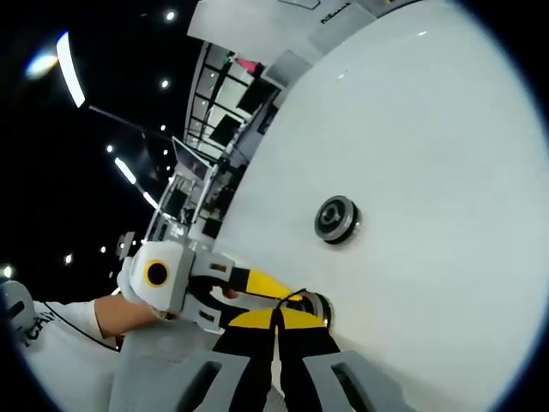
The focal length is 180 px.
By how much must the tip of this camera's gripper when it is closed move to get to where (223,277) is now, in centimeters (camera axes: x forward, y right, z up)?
(3.5, -5.4, 0.7)

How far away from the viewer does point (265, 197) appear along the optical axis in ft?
1.201

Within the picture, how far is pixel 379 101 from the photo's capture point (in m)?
0.177

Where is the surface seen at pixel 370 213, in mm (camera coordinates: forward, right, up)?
(139, 79, 6)

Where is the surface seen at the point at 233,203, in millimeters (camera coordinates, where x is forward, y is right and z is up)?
(606, -146, 55)

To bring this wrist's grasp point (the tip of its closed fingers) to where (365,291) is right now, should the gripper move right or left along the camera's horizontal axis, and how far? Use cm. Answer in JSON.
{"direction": "right", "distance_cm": 6.0}

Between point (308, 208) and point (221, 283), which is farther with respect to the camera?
point (308, 208)

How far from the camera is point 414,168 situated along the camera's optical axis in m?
0.112

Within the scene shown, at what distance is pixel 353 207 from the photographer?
0.139m

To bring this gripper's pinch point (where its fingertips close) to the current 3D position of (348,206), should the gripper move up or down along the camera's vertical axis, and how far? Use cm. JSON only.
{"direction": "up", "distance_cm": 7.3}

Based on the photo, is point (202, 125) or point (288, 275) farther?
point (202, 125)

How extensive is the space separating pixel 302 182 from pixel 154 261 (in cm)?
21.8

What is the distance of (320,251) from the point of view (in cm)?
17.2

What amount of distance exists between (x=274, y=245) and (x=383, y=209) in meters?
0.161

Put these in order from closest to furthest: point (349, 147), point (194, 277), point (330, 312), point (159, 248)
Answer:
point (330, 312), point (159, 248), point (194, 277), point (349, 147)

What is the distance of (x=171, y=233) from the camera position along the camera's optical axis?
495.0 centimetres

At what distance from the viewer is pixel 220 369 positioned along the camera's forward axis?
0.144 feet

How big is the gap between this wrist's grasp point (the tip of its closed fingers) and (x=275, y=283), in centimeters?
1.9

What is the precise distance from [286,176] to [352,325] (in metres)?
0.271

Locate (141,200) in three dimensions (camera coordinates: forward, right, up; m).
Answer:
(4.074, -3.791, 0.550)

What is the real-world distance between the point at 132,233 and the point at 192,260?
520.7 cm

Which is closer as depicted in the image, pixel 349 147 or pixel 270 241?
pixel 349 147

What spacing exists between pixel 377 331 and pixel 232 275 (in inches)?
5.06

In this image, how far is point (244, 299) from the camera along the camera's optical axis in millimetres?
257

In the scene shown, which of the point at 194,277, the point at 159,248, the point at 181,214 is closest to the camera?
the point at 159,248

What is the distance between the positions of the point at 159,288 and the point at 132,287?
31 mm

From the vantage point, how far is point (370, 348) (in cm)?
8.5
